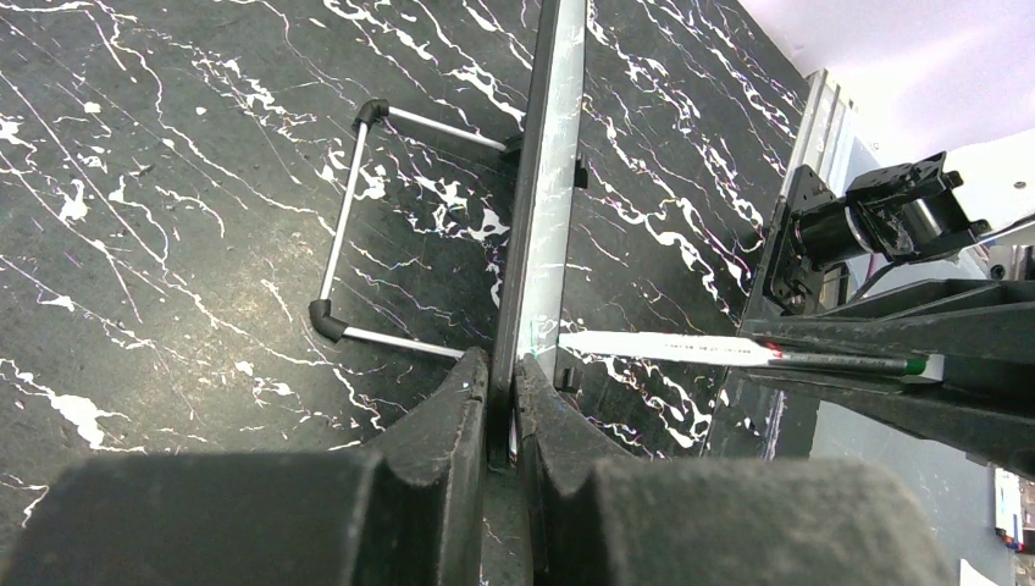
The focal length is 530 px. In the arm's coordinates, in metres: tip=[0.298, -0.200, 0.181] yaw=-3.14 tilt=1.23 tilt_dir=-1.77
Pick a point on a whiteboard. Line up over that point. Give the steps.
Whiteboard: pixel (544, 184)
Where the gripper would land: (349, 409)
Error right in the image ~ 0.005 m
Error up in the image ~ 0.049 m
Image right, in the arm's axes = (cos(yaw), sin(yaw)) = (cos(-3.14), sin(-3.14)) = (-1.000, -0.002)
Image up, in the arm's axes = (-sin(yaw), cos(yaw)) = (0.002, -1.000)
Move = error right * image right + error up * image up = 0.005 * (-1.000, -0.002) + 0.049 * (0.002, -1.000) = (-0.005, -0.049) m
Target = tip + move = (0.298, -0.200) + (-0.005, -0.049) = (0.293, -0.249) m
Length of the move = sqrt((-0.005)**2 + (-0.049)**2) = 0.049 m
Lined up before moving (within 0.02 m)? 0.049 >= 0.02, so no
